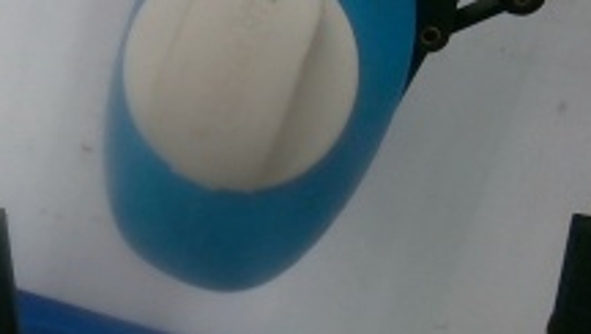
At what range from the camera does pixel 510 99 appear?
0.367 metres

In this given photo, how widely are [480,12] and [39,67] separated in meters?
0.279

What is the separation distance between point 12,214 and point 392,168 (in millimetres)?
241

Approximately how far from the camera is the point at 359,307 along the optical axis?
377mm

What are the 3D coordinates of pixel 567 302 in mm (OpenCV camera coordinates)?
(42, 21, 97)

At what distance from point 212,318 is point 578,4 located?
28.5 cm

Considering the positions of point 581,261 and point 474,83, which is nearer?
point 581,261

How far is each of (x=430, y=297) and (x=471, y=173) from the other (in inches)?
3.14

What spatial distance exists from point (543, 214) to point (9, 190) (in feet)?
1.083

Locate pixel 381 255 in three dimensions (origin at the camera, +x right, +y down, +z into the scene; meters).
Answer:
(0.052, 0.055, 0.374)

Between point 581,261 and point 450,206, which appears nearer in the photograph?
point 581,261

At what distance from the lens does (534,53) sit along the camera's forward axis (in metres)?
0.365

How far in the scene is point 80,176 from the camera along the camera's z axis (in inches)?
14.19

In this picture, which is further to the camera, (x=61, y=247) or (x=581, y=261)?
(x=61, y=247)

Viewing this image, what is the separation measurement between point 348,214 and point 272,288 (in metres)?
0.067

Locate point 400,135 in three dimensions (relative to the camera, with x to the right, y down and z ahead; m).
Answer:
(0.061, -0.018, 0.367)

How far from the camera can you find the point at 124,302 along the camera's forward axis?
0.370 metres

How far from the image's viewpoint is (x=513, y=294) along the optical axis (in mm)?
380

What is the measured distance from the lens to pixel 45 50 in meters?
0.351

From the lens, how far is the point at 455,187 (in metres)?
0.371

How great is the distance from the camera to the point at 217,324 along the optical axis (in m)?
0.375
